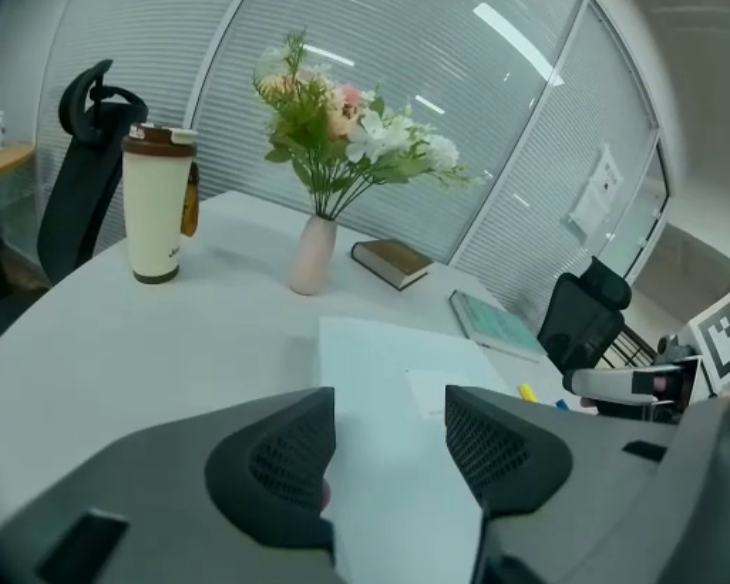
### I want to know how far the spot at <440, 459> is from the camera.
Roughly 0.142m from the viewpoint.

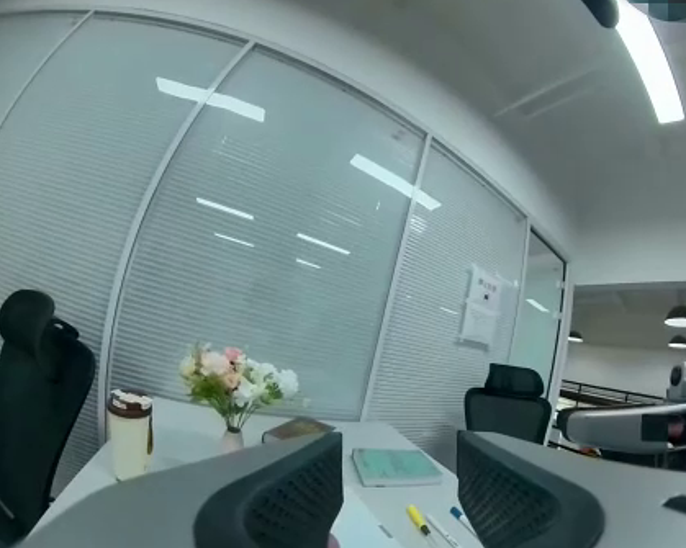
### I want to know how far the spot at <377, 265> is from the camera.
Roughly 1.225m from the viewpoint.

